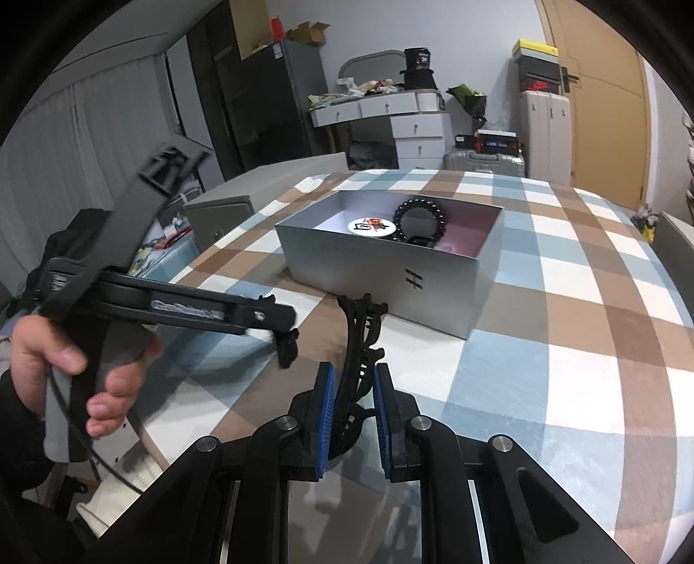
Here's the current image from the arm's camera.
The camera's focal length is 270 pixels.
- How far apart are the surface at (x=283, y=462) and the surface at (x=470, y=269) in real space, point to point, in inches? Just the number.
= 5.2
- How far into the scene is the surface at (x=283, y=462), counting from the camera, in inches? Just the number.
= 2.5
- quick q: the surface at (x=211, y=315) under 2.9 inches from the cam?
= No
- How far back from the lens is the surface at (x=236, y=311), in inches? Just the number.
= 4.9
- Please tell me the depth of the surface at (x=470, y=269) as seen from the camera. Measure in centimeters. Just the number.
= 14.2
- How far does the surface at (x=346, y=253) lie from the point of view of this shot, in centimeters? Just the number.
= 19.2
